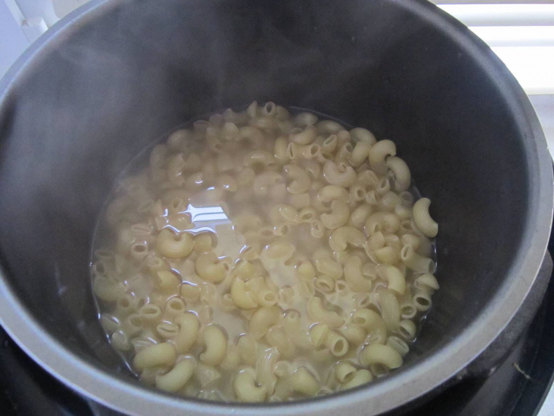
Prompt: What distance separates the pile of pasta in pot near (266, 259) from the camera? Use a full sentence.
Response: The pile of pasta in pot near (266, 259) is at a depth of 41.5 centimetres.

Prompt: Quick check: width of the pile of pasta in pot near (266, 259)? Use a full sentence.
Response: The real-world width of the pile of pasta in pot near (266, 259) is close to 19.0 centimetres.

